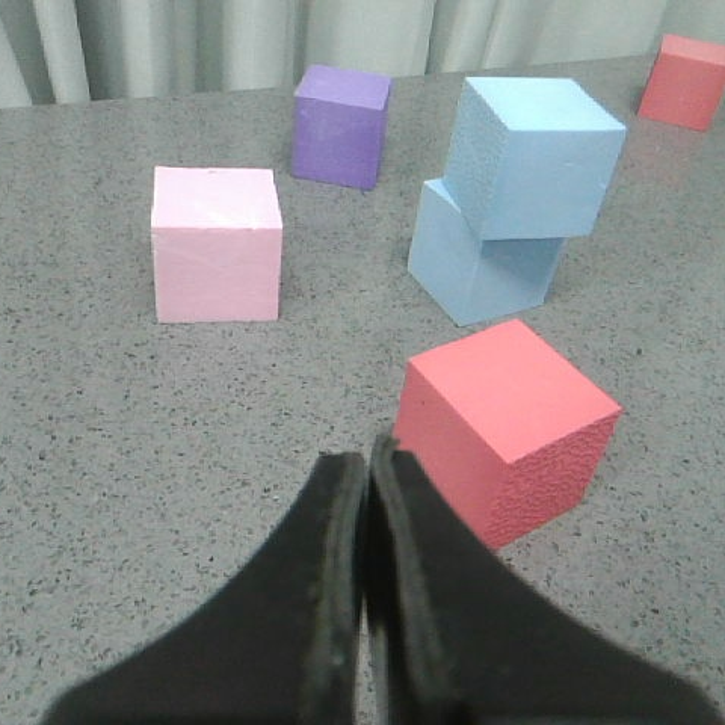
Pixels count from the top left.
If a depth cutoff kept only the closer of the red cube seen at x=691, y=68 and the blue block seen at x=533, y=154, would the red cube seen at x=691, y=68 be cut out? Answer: Yes
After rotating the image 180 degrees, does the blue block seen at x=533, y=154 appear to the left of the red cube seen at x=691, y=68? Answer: No
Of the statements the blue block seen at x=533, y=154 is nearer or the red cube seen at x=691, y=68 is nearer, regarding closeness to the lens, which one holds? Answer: The blue block is nearer
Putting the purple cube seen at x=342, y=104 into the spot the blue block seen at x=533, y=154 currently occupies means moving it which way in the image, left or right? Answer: Right
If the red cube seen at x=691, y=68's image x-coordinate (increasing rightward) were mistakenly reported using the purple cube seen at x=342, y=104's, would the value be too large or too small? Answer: Too small
